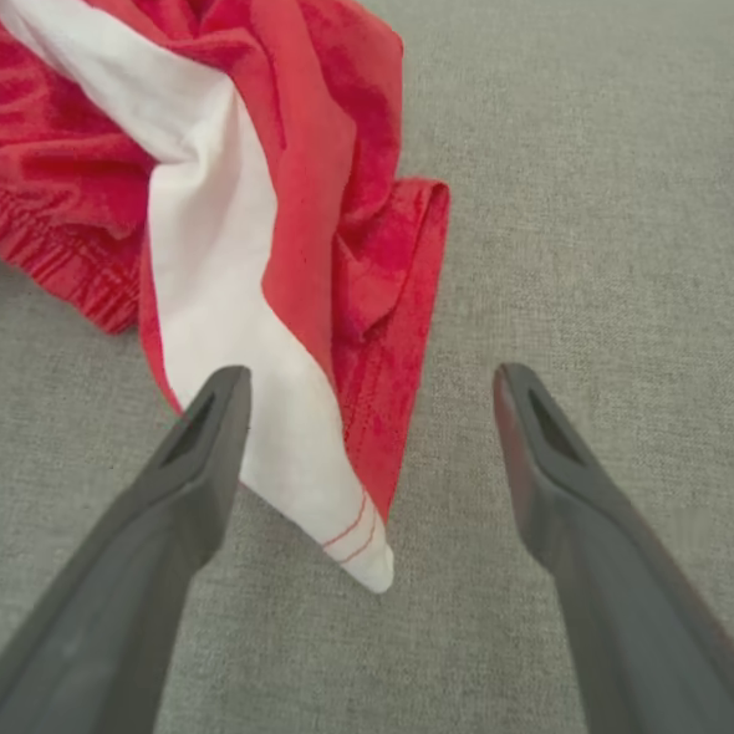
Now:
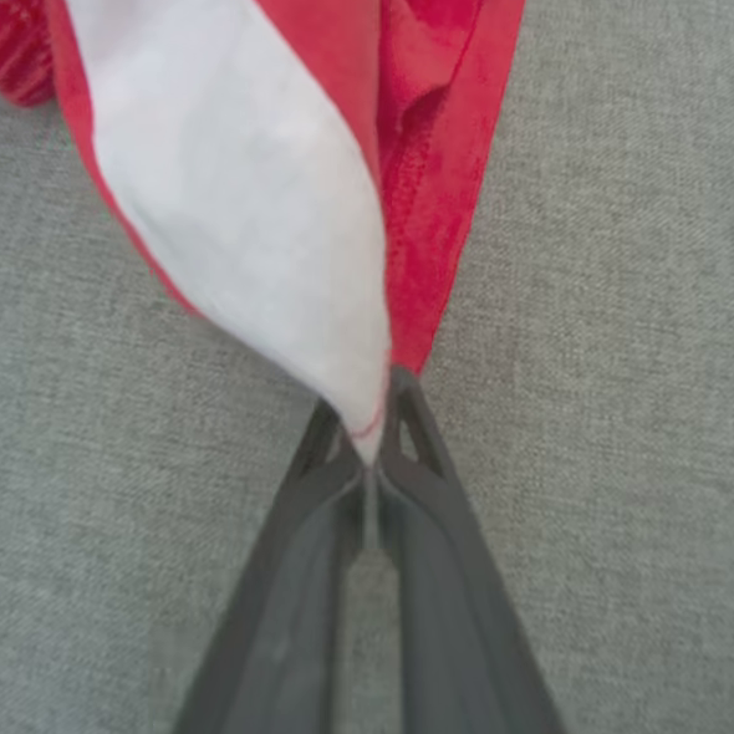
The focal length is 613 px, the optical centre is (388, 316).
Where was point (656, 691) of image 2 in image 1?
[558, 724]
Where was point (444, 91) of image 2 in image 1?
[392, 312]
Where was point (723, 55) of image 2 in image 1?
[579, 274]
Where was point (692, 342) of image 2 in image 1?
hidden
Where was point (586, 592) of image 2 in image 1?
[506, 655]
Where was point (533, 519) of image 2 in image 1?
[466, 605]
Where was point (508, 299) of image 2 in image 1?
[442, 450]
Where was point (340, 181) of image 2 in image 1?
[328, 392]
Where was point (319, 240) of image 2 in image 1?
[317, 426]
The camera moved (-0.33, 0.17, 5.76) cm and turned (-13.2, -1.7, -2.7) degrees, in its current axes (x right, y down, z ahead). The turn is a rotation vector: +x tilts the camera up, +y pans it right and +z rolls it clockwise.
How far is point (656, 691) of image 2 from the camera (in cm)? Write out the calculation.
Match in image 1: (558, 724)
Lens distortion: too large to triangulate
Depth by eye ≈ 9.5 cm
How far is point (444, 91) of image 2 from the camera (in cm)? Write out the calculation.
Match in image 1: (392, 312)
Lens distortion: small
Without the rotation = (392, 312) rotated by (13.2, 1.7, 2.7) degrees = (414, 169)
Parallax in y = 169 − 91 = 78 px
Pixels from centre = 169 − 316 = -147 px
Depth = (focal length × move down − pixels from centre × move ahead) ÷ parallax = (613 × 0.17 − (-147) × 5.76) ÷ 78 = (104.21 − (-846.72)) ÷ 78 = 950.93 ÷ 78 = 12.2 cm
